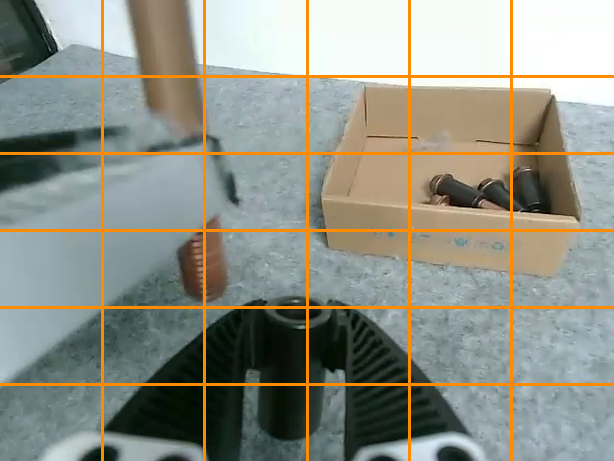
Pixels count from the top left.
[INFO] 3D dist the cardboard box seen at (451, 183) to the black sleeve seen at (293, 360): 23.5 centimeters
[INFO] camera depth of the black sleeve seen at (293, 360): 11.2 centimeters
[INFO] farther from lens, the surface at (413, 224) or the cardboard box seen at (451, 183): The cardboard box seen at (451, 183)
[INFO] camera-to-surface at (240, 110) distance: 47.0 centimeters
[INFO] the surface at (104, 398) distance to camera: 24.8 centimeters
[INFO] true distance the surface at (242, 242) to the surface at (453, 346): 16.5 centimeters
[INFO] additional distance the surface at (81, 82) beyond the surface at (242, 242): 24.7 centimeters
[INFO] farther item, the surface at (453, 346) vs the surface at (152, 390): The surface at (453, 346)
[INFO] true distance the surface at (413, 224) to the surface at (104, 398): 20.9 centimeters
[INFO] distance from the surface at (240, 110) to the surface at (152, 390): 42.0 centimeters
